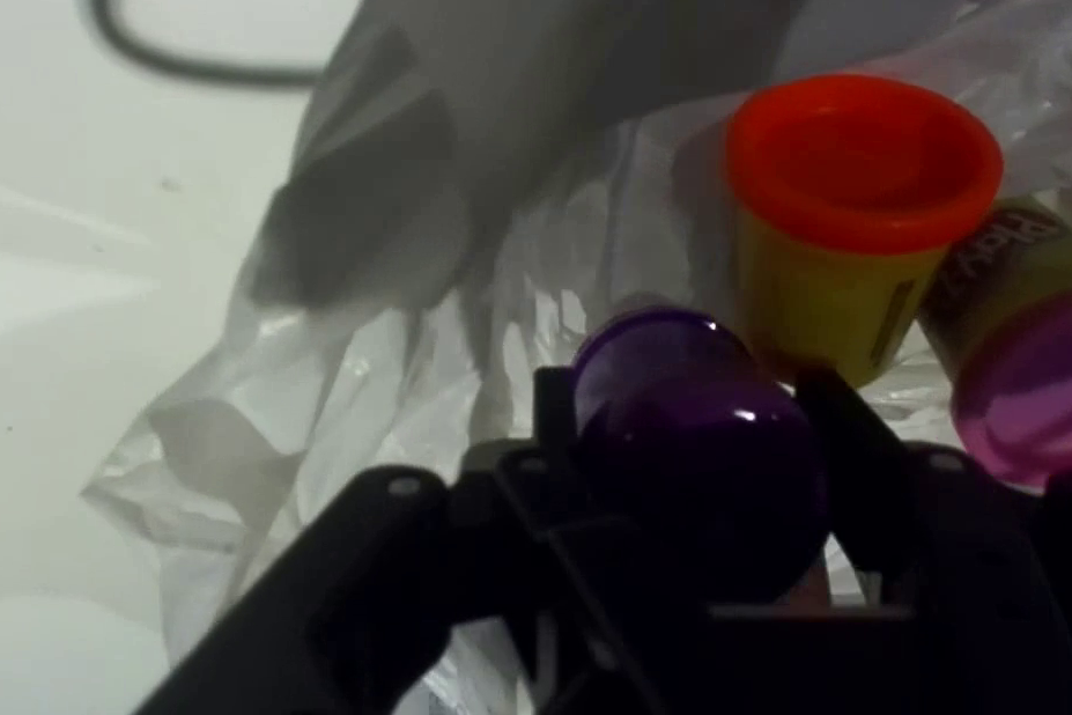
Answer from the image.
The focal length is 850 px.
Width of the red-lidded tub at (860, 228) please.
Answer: My estimate is 4.1 cm.
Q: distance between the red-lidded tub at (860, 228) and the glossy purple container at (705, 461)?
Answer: Around 4.8 cm, point to point.
